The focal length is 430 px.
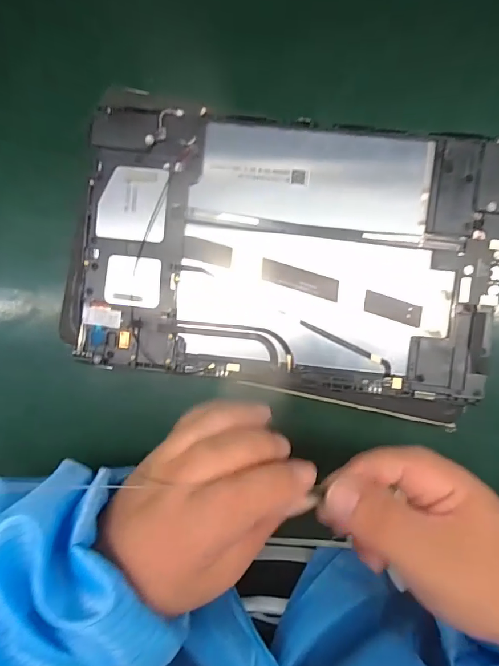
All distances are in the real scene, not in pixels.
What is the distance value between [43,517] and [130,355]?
106 millimetres

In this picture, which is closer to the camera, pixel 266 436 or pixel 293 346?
pixel 266 436

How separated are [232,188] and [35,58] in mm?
429

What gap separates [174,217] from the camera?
261 millimetres

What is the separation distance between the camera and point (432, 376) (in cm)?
24.3

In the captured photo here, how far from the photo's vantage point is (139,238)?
26.3 centimetres

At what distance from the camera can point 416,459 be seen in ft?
0.617

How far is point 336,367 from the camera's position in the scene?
25.0 cm

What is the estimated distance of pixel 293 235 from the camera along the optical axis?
0.253 m

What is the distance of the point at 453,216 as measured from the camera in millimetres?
240

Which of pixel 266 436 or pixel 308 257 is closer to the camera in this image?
pixel 266 436

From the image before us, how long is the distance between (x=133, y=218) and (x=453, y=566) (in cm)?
24.2

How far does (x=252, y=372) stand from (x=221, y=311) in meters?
0.041

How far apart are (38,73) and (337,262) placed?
1.605 feet

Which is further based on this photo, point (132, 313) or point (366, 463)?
point (132, 313)

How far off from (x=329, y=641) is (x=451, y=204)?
244 mm

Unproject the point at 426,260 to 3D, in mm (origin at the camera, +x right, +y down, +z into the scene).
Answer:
(101, -41, 244)

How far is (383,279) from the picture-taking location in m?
0.247

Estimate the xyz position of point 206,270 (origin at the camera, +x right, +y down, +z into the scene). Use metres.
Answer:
(-0.025, -0.037, 0.260)

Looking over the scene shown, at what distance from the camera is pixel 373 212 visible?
0.248 metres

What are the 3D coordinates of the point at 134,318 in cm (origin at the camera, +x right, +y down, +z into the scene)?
(-6.8, -0.8, 26.2)
